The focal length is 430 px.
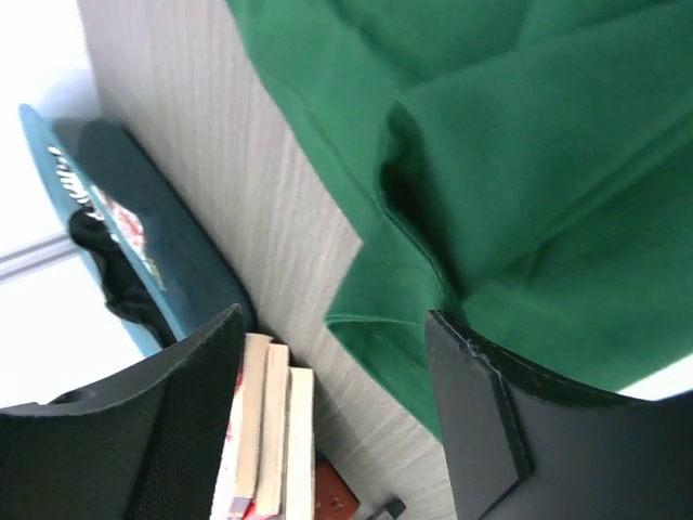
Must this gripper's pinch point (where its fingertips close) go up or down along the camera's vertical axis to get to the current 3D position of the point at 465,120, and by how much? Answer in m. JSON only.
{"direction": "up", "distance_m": 0.058}

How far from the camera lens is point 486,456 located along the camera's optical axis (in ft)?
0.29

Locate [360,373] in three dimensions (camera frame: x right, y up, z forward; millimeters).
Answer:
(9, -77, 298)

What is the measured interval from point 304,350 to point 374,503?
0.16 m

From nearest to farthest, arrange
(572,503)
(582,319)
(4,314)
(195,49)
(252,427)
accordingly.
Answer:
(572,503) < (582,319) < (195,49) < (252,427) < (4,314)

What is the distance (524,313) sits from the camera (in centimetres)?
15.5

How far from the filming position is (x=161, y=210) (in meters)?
0.39

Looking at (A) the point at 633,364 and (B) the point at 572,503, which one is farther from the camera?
(A) the point at 633,364

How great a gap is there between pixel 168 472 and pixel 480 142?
11.0 cm

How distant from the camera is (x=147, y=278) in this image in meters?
0.33

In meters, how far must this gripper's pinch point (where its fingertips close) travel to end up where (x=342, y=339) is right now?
0.05

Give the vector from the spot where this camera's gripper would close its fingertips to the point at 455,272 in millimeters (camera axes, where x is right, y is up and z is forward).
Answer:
(42, 15, 2)

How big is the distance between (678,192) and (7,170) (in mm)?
607

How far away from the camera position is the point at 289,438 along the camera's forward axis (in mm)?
321

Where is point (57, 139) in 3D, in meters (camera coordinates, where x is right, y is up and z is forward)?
(-0.262, 0.111, 0.380)

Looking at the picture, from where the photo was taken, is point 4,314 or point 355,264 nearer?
point 355,264

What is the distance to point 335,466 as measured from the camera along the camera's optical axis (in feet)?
1.37

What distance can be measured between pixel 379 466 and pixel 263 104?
0.926 feet

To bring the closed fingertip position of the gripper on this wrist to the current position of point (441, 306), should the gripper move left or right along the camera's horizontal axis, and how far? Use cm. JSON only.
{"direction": "right", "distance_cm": 3.8}

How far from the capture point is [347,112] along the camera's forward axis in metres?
0.18

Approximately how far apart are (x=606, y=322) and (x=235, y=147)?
0.24m

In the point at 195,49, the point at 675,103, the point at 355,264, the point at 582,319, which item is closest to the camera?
the point at 675,103

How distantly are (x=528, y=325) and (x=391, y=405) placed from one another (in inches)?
5.95

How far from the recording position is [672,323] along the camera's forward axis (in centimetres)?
11.8

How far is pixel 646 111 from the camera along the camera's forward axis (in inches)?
3.71

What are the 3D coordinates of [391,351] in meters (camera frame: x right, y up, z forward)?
(0.020, -0.041, 0.198)
